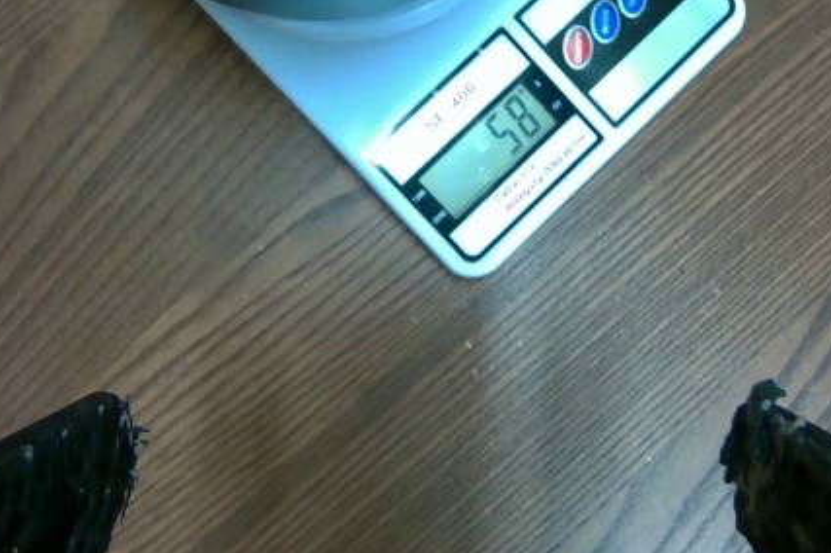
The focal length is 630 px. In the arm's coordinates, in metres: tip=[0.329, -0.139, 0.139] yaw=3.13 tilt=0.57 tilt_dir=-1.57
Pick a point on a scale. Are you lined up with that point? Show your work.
Scale: pixel (479, 92)
Where the gripper would land: (439, 341)
Gap right in the image ≈ 0.013 m
Gap up in the image ≈ 0.090 m
Image right, in the arm's axes = (cos(yaw), sin(yaw)) = (cos(3.13), sin(3.13)) = (-1.000, 0.012)
Image up, in the arm's axes = (-sin(yaw), cos(yaw)) = (-0.012, -1.000)
Move = gap right × image right + gap up × image up = 0.013 × (-1.000, 0.012) + 0.090 × (-0.012, -1.000) = (-0.014, -0.090) m
Goal = tip + move = (0.329, -0.139) + (-0.014, -0.090) = (0.315, -0.229) m
Length of the move = √((-0.014)² + (-0.090)²) = 0.091 m
Lined up (within 0.02 m)? 0.091 ≥ 0.02, so no
